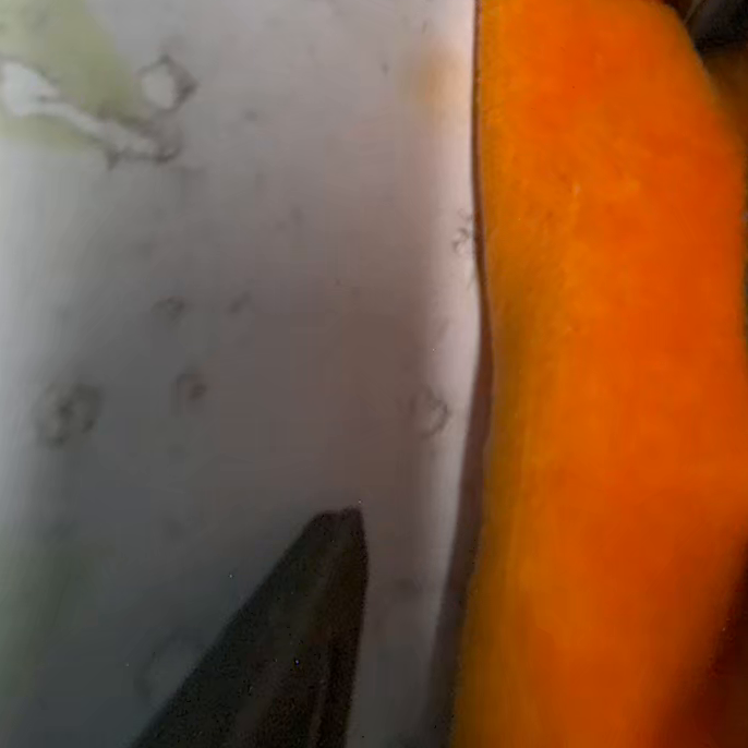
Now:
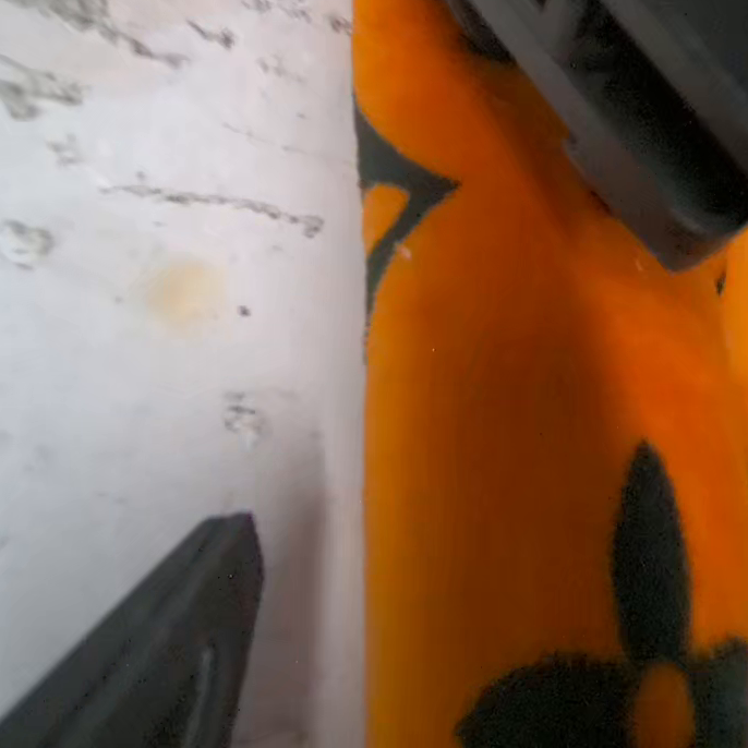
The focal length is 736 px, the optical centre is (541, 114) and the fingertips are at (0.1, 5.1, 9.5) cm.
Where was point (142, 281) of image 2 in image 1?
[407, 56]
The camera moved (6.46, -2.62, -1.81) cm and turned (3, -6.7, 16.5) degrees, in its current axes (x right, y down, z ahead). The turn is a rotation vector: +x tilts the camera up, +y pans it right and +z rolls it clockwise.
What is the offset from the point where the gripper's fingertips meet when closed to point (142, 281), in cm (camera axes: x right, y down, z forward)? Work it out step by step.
Match in image 1: (407, 56)
Lens distortion: small
Corrected for the turn = (407, 56) rotated by (-3, 6.7, -16.5) degrees = (488, 122)
Disparity in x = 488 - 142 = 346 px
Pixels from centre = 488 - 541 = -53 px
Depth = (focal length * move right - pixels from centre * move ahead) / disparity = (736 * 6.46 - (-53) * (-1.81)) / 346 = (4754.56 - 95.93) / 346 = 4658.63 / 346 = 13.5 cm
Right of the camera ≈ -7.4 cm
Down from the camera ≈ 2.8 cm
From the fingertips = (right, down, depth) - fingertips = (-7.4, 2.8, 13.5) - (0.1, 5.1, 9.5) = (-7.5, -2.3, 4.0) cm
Is that point where the fingertips would close? no
